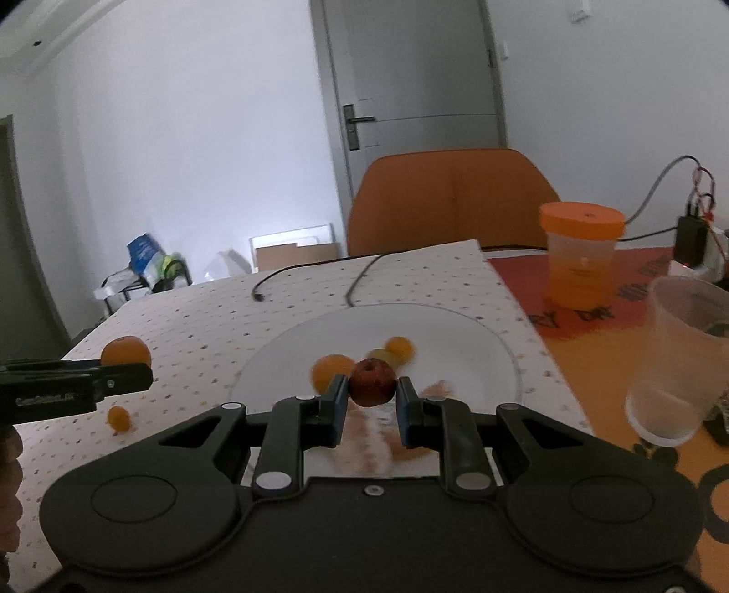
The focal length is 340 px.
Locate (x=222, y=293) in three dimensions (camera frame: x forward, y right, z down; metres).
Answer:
(0.515, -0.248, -0.015)

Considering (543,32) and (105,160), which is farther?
(105,160)

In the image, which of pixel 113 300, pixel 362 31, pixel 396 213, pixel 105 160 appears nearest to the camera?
pixel 396 213

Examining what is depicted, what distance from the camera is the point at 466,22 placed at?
1.22m

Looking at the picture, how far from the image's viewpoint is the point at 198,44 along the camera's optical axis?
49.43 inches

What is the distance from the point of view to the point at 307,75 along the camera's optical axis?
4.541ft

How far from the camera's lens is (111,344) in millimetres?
180

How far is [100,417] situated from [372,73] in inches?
65.97

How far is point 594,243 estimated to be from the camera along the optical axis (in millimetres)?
292

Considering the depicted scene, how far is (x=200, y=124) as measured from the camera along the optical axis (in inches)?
57.87

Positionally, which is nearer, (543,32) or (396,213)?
(396,213)

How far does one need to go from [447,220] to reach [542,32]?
923 millimetres

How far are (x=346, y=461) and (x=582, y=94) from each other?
1.15m

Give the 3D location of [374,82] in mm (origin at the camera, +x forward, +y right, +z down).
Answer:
(1391, -6, -1057)

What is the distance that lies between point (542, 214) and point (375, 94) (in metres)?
1.43

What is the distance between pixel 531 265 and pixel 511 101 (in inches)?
50.98

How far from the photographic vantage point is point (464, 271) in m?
0.46

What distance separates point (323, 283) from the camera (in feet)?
1.60

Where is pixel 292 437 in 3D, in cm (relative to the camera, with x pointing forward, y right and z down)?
(7.2, -1.9, 3.1)

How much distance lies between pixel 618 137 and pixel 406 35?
1161 mm

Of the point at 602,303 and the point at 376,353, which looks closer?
the point at 376,353

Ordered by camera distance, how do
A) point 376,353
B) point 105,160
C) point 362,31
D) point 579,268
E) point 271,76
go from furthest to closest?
point 105,160 → point 271,76 → point 362,31 → point 579,268 → point 376,353

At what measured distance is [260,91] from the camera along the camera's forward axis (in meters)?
1.41
